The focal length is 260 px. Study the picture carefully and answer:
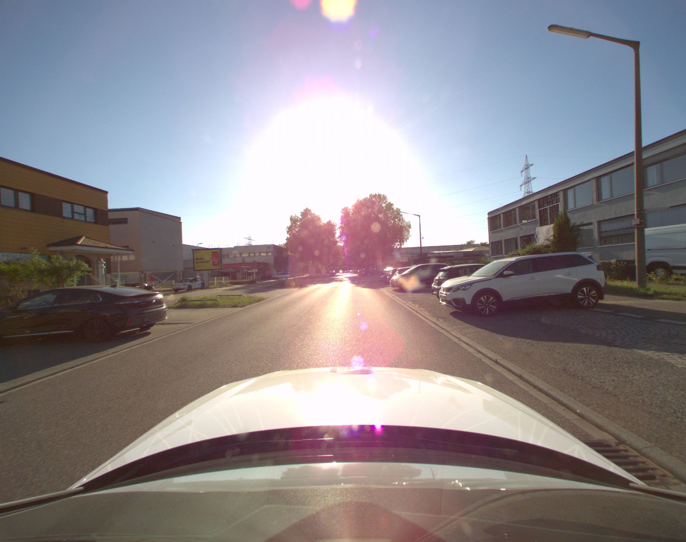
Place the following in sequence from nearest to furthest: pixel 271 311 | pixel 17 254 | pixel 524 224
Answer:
1. pixel 271 311
2. pixel 17 254
3. pixel 524 224

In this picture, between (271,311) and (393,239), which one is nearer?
(271,311)

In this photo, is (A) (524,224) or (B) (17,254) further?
(A) (524,224)

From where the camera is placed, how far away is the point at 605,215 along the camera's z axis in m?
18.0

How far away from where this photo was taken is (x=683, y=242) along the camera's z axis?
1103cm

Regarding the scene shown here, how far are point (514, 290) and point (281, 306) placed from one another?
934cm

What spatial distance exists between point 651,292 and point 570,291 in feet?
11.2

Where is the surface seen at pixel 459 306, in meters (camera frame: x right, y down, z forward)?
(3.27, 1.08, 7.52)

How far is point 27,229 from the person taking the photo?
53.1 feet

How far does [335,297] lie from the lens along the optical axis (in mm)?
14655

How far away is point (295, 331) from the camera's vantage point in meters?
6.75

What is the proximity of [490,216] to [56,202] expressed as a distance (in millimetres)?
41193

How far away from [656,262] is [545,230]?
12230 millimetres

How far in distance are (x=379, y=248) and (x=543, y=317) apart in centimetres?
6345

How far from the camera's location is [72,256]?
1769cm

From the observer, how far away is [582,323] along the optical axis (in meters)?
5.94

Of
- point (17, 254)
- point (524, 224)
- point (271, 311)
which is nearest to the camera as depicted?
point (271, 311)

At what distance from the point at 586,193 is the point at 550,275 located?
68.5 ft

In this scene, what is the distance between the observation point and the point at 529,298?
24.0ft

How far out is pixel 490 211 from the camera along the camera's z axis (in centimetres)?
3263

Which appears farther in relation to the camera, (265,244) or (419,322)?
(265,244)

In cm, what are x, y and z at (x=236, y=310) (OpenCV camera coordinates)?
(-519, 189, 1194)

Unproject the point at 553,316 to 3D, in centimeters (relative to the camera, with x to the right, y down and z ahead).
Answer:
(540, 122, 674)
